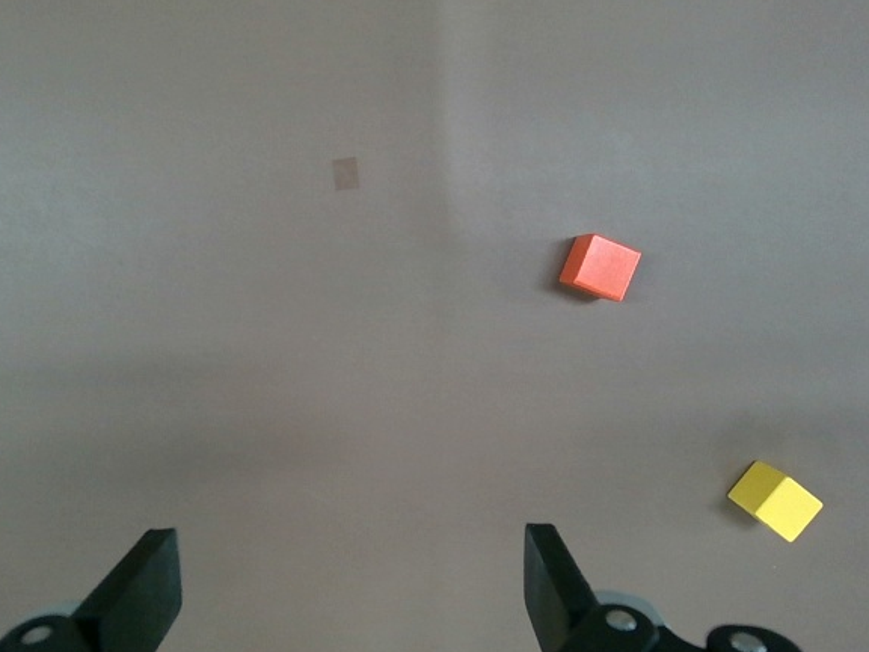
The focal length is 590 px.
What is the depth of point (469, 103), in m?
0.559
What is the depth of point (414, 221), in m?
0.569
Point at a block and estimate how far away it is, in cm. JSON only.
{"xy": [768, 494], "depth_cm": 56.8}
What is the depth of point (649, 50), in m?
0.559
